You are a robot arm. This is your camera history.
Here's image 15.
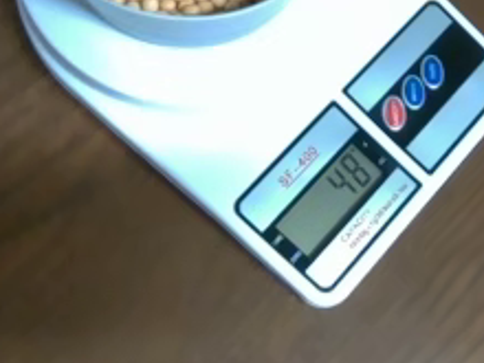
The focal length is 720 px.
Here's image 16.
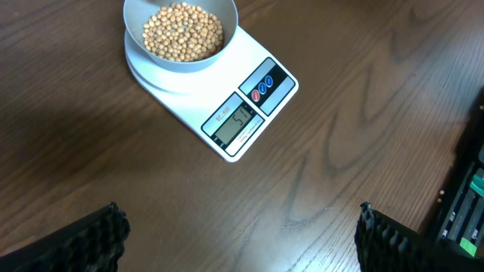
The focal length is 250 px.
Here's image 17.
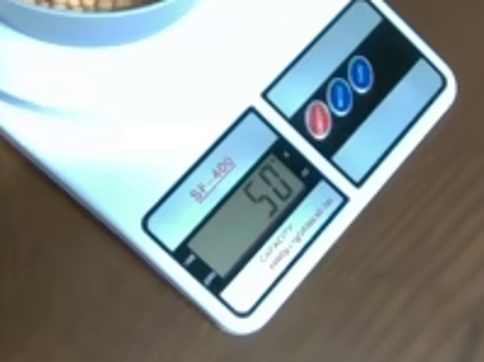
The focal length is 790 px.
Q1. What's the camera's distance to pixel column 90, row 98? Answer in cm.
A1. 30.1 centimetres

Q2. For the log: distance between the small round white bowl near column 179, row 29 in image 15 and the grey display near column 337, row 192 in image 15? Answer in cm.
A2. 9.5 centimetres

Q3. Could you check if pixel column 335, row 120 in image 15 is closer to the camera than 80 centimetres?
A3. Yes

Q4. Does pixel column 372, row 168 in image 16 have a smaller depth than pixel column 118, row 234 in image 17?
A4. No

